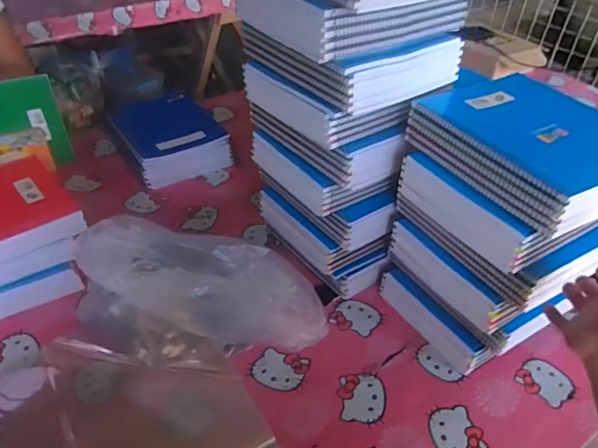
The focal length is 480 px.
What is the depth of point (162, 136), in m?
1.094
